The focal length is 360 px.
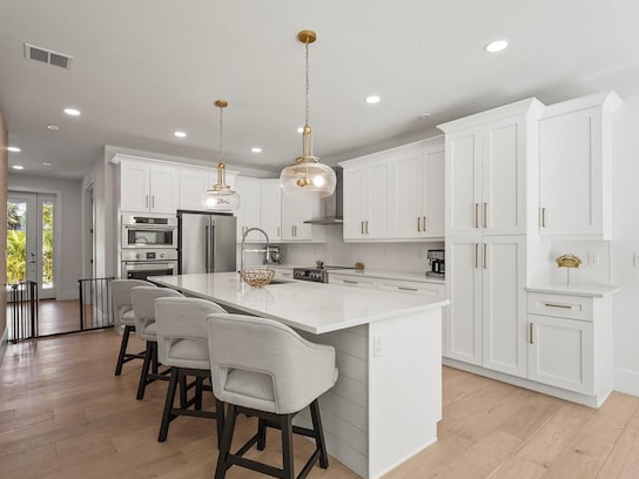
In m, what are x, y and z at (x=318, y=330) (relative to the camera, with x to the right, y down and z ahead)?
(0.00, 0.40, 1.55)

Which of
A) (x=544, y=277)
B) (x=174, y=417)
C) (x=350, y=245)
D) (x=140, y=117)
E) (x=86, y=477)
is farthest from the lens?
(x=350, y=245)

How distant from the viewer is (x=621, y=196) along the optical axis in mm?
2993

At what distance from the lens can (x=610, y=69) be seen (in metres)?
2.96

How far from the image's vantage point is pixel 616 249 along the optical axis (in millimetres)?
3017

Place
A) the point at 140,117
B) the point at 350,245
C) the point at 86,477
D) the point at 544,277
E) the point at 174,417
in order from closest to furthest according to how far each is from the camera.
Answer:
the point at 86,477 < the point at 174,417 < the point at 544,277 < the point at 140,117 < the point at 350,245

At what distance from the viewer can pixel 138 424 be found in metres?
2.39

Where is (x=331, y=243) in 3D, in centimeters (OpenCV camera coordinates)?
(20, 7, 582)

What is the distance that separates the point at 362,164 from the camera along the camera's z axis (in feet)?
15.6

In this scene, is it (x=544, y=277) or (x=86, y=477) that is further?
(x=544, y=277)

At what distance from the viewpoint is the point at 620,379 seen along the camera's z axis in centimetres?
298

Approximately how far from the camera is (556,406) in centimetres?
273

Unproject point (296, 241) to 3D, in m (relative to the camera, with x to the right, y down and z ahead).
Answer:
(-0.39, 0.03, 6.06)

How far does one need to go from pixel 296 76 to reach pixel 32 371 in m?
3.68

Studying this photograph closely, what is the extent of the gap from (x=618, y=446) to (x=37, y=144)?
706 cm

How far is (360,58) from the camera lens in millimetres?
2680

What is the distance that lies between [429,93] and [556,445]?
114 inches

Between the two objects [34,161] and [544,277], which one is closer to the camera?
[544,277]

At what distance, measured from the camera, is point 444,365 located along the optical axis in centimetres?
370

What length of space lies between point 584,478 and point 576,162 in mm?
2323

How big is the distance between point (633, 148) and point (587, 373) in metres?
1.84

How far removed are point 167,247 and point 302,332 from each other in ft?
11.2

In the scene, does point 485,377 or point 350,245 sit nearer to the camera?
point 485,377
